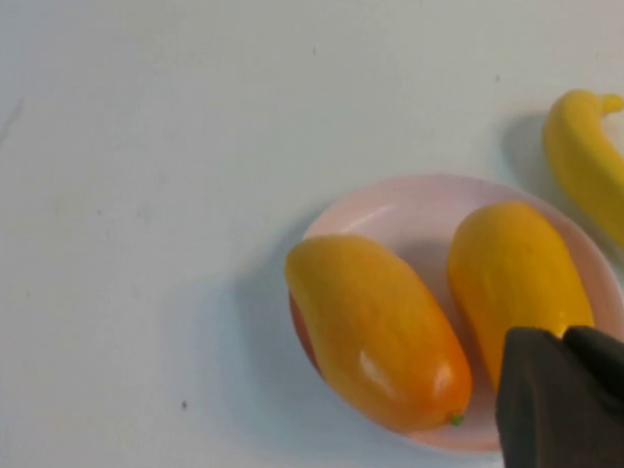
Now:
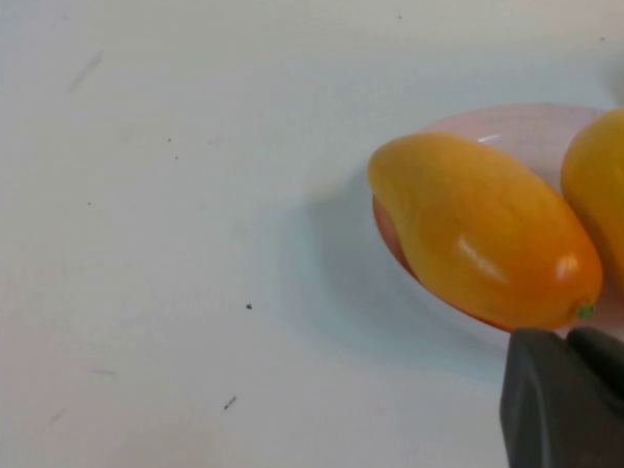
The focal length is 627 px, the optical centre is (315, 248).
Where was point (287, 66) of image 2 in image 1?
[206, 122]
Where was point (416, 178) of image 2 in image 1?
[322, 294]
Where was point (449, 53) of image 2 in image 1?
[358, 102]
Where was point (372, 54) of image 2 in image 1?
[287, 104]
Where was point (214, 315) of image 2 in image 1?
[152, 412]
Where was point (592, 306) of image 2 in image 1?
[462, 416]
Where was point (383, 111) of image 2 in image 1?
[297, 174]
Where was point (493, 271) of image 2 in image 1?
[385, 389]
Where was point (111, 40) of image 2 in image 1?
[28, 93]
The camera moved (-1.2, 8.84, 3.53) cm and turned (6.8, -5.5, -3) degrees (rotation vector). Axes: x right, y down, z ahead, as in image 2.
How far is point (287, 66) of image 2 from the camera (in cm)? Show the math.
In image 1: (206, 122)
Lens distortion: small
Corrected for the turn = (206, 122) rotated by (-6.8, 5.5, 3) degrees = (273, 195)
Disparity in y = 195 - 66 = 129 px
Pixels from centre = 195 - 248 = -53 px
Depth = (focal length * move down - pixels from centre * move ahead) / disparity = (627 * 8.84 - (-53) * 3.53) / 129 = (5542.68 - (-187.09)) / 129 = 5729.77 / 129 = 44.4 cm
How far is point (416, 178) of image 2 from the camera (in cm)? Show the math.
In image 1: (322, 294)
Lens distortion: small
Corrected for the turn = (322, 294) rotated by (-6.8, 5.5, 3) degrees = (379, 372)
Disparity in y = 372 - 178 = 194 px
Pixels from centre = 372 - 248 = 124 px
Depth = (focal length * move down - pixels from centre * move ahead) / disparity = (627 * 8.84 - 124 * 3.53) / 194 = (5542.68 - 437.72) / 194 = 5104.96 / 194 = 26.3 cm
